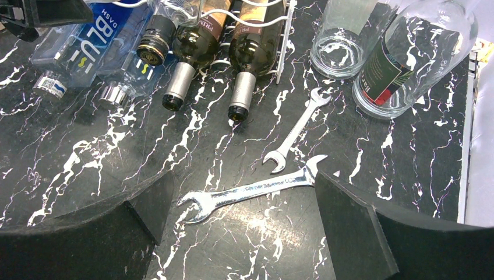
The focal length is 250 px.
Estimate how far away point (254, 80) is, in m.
0.367
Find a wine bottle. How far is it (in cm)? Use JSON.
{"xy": [196, 42], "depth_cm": 36.8}
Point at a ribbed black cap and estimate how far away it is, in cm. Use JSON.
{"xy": [153, 48], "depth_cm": 25.7}
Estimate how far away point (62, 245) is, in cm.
6.0
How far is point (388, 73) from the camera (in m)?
0.329
